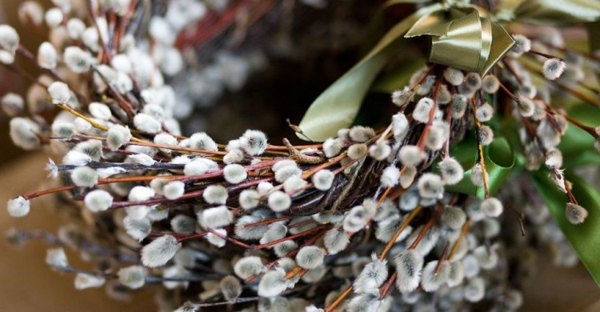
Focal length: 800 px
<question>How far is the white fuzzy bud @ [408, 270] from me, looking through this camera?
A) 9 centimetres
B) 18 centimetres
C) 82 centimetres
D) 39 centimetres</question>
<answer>D</answer>
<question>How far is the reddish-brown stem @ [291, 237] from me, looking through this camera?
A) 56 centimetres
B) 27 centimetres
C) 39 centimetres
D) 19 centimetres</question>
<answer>C</answer>
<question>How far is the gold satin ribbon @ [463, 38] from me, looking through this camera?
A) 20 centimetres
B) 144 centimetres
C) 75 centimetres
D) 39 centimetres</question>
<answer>D</answer>
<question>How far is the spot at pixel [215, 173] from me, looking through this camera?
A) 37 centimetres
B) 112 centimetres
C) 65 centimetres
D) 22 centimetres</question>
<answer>A</answer>
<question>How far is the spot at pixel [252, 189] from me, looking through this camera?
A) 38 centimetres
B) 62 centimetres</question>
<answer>A</answer>
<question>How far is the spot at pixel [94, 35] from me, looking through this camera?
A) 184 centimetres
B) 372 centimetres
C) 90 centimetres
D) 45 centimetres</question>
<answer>D</answer>
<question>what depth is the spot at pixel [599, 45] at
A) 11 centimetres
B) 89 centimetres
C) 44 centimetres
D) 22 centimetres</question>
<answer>C</answer>
